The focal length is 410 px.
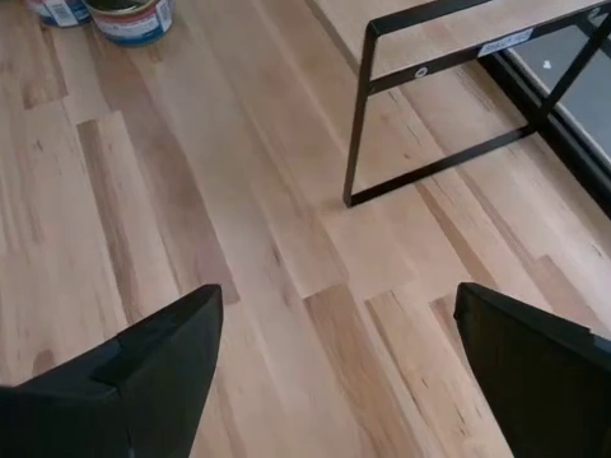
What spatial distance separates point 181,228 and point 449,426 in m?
0.259

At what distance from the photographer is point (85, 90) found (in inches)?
16.40

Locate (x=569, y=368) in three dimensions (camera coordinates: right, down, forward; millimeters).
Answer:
(43, 23, 67)

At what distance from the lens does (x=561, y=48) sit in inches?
15.81

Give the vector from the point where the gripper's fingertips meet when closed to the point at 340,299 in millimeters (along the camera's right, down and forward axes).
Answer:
(17, 37, 219)

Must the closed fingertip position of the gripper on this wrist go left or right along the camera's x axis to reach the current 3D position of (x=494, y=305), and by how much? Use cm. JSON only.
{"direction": "right", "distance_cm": 3.0}

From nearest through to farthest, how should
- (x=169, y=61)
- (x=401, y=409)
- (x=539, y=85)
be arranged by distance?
(x=401, y=409) → (x=539, y=85) → (x=169, y=61)

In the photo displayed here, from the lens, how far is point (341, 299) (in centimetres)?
32.8

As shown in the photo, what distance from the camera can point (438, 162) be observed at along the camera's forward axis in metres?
0.381

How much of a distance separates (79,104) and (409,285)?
362 mm

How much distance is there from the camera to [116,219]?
1.169 feet

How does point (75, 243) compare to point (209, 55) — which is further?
point (209, 55)

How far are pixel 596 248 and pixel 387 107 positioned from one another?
0.224 meters

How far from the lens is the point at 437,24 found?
0.251 meters

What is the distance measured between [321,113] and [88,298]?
265 mm

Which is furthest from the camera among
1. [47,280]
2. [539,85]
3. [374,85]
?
[539,85]

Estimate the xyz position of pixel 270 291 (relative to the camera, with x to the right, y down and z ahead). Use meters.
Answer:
(-0.028, 0.050, 0.330)

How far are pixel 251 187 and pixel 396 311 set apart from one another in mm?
164

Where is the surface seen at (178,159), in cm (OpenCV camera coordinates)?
(-11.8, -6.5, 38.3)

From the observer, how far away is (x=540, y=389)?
0.074m

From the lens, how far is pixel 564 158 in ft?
1.248

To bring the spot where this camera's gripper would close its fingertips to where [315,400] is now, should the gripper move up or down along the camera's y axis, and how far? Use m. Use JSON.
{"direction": "down", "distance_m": 0.105}

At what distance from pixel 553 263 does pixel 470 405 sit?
0.456 feet

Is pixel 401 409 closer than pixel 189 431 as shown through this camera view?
No

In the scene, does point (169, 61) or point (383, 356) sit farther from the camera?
point (169, 61)

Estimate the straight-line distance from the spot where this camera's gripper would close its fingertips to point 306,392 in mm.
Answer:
215

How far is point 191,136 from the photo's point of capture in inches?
15.48
